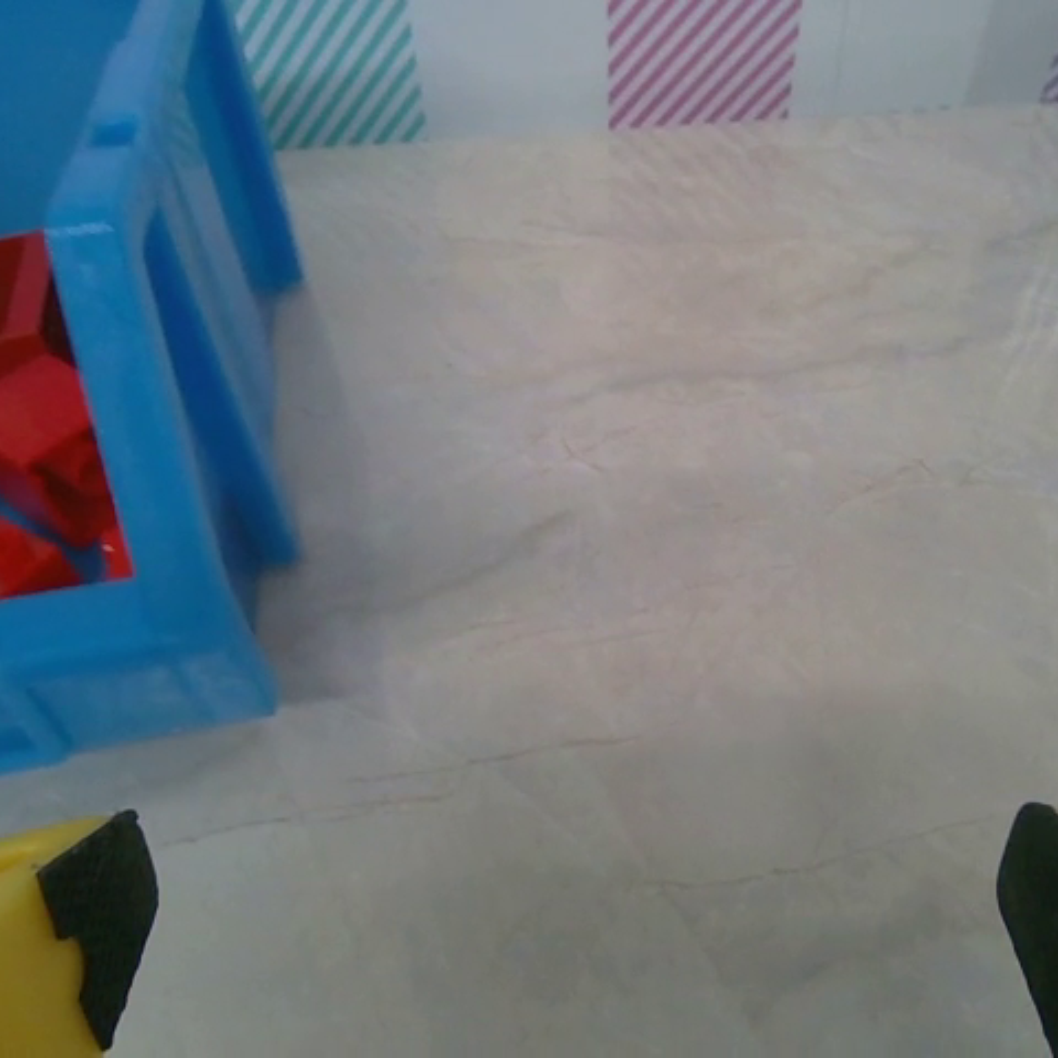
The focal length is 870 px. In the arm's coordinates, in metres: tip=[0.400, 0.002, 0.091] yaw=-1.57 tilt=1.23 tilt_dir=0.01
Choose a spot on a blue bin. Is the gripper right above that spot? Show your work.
Blue bin: at (95, 122)
Spot straight below the gripper: (591, 1052)
Gap right in the image ≈ -0.083 m
Gap up in the image ≈ 0.117 m
Image right, in the arm's axes = (cos(yaw), sin(yaw)) = (cos(-1.57), sin(-1.57)) = (0.001, -1.000)
Image up, in the arm's axes = (-sin(yaw), cos(yaw)) = (1.000, 0.001)
Move = gap right * image right + gap up * image up = -0.083 * (0.001, -1.000) + 0.117 * (1.000, 0.001) = (0.117, 0.083) m
Goal = tip + move = (0.400, 0.002) + (0.117, 0.083) = (0.517, 0.085) m
Distance to move = sqrt(0.117^2 + 0.083^2) = 0.143 m
Lined up (within 0.02 m)? 0.143 >= 0.02, so no
